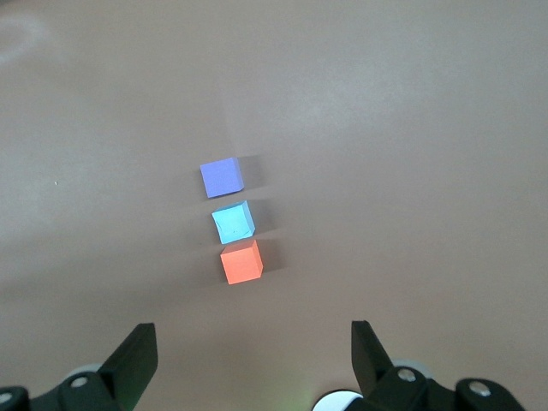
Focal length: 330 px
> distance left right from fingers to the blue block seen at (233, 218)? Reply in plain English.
About 6.2 centimeters left.
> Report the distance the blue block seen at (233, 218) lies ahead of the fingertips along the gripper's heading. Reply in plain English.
Approx. 43.6 centimeters.
